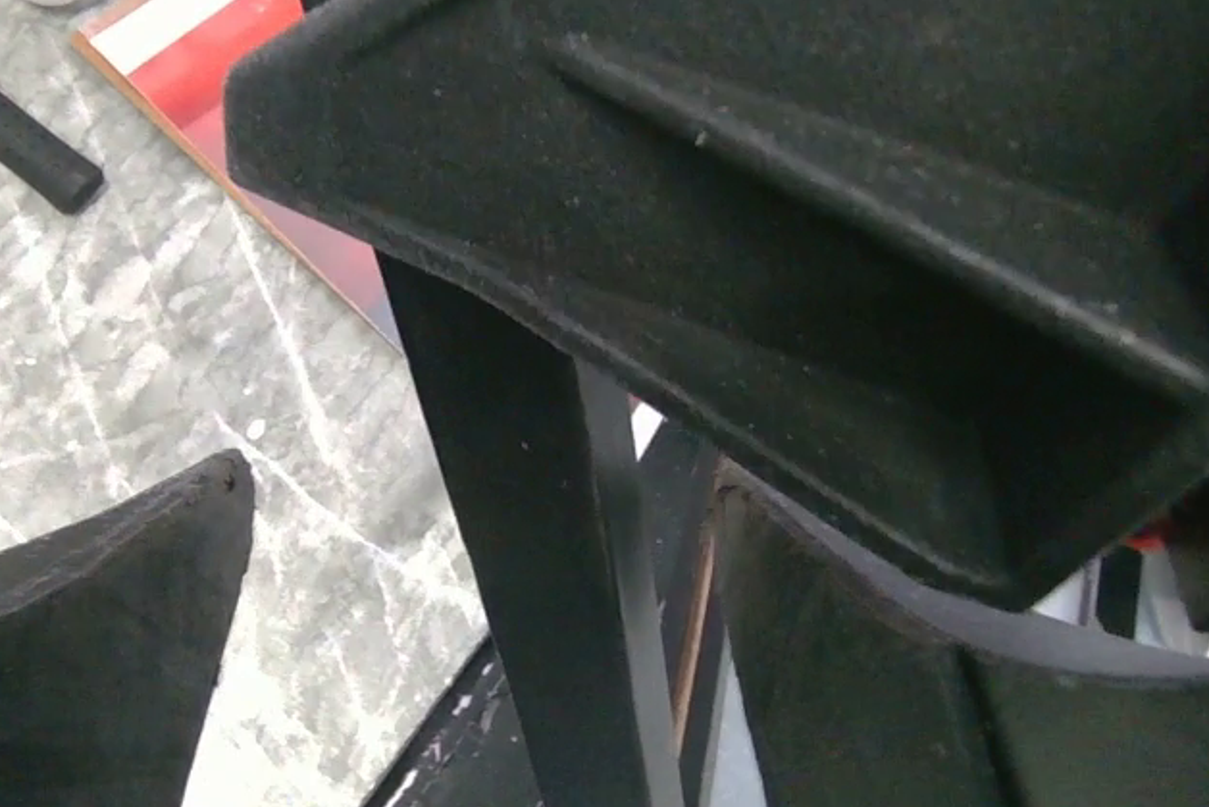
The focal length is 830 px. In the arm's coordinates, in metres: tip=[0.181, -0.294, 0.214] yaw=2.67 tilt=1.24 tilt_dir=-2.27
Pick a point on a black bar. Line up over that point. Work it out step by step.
Black bar: at (526, 413)
Spot straight below the gripper: (208, 546)
Gap right in the picture ≈ -0.021 m, ignoring height (the point only appears right of the landing spot because of the viewpoint)
Gap up in the picture ≈ -0.002 m
Picture right, in the arm's axes = (cos(yaw), sin(yaw)) = (cos(2.67), sin(2.67)) = (-0.891, 0.454)
Picture up, in the arm's axes = (-sin(yaw), cos(yaw)) = (-0.454, -0.891)
Move = gap right × picture right + gap up × picture up = -0.021 × (-0.891, 0.454) + (-0.002) × (-0.454, -0.891) = (0.020, -0.008) m
New position = tip + move = (0.181, -0.294) + (0.020, -0.008) = (0.201, -0.302) m
Length of the move = √(0.020² + (-0.008)²) = 0.022 m
Lined up before moving (within 0.02 m)? 0.022 ≥ 0.02, so no
